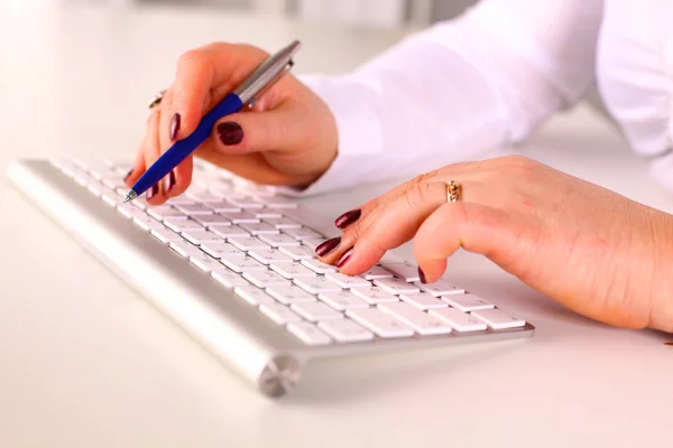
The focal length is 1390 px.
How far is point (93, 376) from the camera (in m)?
0.55
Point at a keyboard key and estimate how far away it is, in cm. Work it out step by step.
Location: (416, 318)
Opposite edges: (378, 305), (450, 332)
Size in the image = √((450 − 378)² + (332 − 305)²) = 77 px
Actual size ≈ 3.3 cm
Distance from the camera = focal length × actual size ÷ size in the image = 1390 × 3.3 ÷ 77 = 59.6 cm
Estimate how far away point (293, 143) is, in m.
0.79
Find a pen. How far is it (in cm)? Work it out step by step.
Location: (215, 114)
Opposite edges: (123, 199), (298, 45)
Size in the image = √((298 − 123)² + (199 − 45)²) = 233 px
Actual size ≈ 12.8 cm
Distance from the camera = focal length × actual size ÷ size in the image = 1390 × 12.8 ÷ 233 = 76.4 cm
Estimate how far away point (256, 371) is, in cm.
54.4
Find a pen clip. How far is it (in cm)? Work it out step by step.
Location: (269, 84)
Opposite edges: (248, 106), (293, 62)
Size in the image = √((293 − 248)² + (106 − 62)²) = 63 px
Actual size ≈ 3.5 cm
Distance from the camera = focal length × actual size ÷ size in the image = 1390 × 3.5 ÷ 63 = 77.2 cm
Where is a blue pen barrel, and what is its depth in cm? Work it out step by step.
Location: (187, 143)
Opposite edges: (136, 192), (238, 98)
Size in the image = √((238 − 136)² + (192 − 98)²) = 139 px
Actual size ≈ 7.3 cm
Distance from the camera = focal length × actual size ÷ size in the image = 1390 × 7.3 ÷ 139 = 73.0 cm
